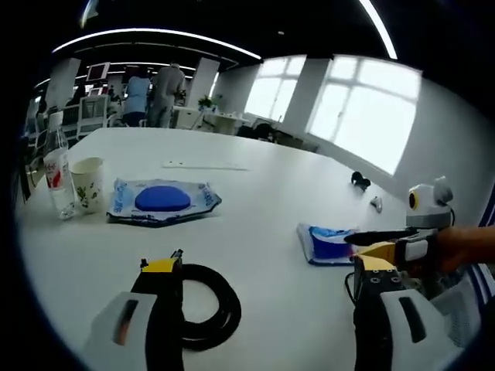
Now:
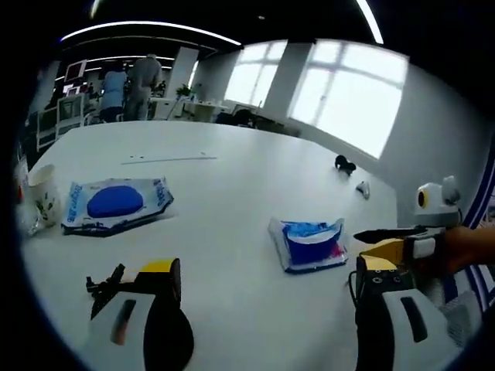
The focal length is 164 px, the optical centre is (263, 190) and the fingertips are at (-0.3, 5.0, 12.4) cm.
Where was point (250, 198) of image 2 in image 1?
[279, 206]
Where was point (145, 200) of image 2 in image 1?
[193, 200]
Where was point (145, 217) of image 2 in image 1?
[195, 214]
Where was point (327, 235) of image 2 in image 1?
[342, 237]
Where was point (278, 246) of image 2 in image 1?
[304, 245]
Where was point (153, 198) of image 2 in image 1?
[200, 199]
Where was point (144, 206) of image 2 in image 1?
[192, 205]
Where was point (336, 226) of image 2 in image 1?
[350, 232]
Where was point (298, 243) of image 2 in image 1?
[321, 241]
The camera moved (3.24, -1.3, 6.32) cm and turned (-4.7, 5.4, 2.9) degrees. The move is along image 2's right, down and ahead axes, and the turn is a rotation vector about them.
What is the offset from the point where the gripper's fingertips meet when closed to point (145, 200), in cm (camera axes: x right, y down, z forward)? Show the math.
Match in image 1: (193, 200)
Lens distortion: too large to triangulate
Estimated depth: about 22.5 cm
Right of the camera: about -19.8 cm
Down from the camera: about 1.6 cm
From the fingertips = (right, down, depth) - fingertips = (-19.8, 1.6, 22.5) - (-0.3, 5.0, 12.4) = (-19.5, -3.4, 10.1) cm
If I closed now, would that point be between the fingertips? no
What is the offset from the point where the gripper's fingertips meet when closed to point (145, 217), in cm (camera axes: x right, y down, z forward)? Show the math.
Match in image 1: (195, 214)
Lens distortion: too large to triangulate
Estimated depth: about 19.6 cm
Right of the camera: about -17.4 cm
Down from the camera: about 4.0 cm
From the fingertips = (right, down, depth) - fingertips = (-17.4, 4.0, 19.6) - (-0.3, 5.0, 12.4) = (-17.1, -1.0, 7.2) cm
If I closed now, would that point be between the fingertips? no
